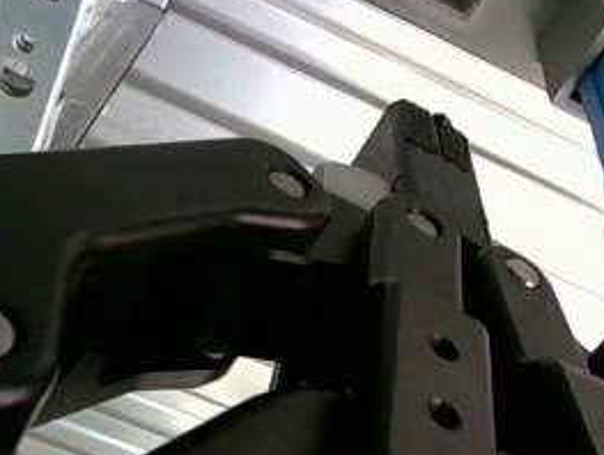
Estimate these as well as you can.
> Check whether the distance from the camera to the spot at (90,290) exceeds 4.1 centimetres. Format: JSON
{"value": true}
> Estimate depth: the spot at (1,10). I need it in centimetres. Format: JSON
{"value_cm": 19.1}
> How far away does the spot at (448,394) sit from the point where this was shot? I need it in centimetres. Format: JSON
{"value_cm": 8.7}
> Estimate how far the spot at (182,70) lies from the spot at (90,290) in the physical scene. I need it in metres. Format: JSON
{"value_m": 0.301}
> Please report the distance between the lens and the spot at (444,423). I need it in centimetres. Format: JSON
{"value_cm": 8.6}
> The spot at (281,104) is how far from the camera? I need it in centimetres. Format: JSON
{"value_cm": 38.9}
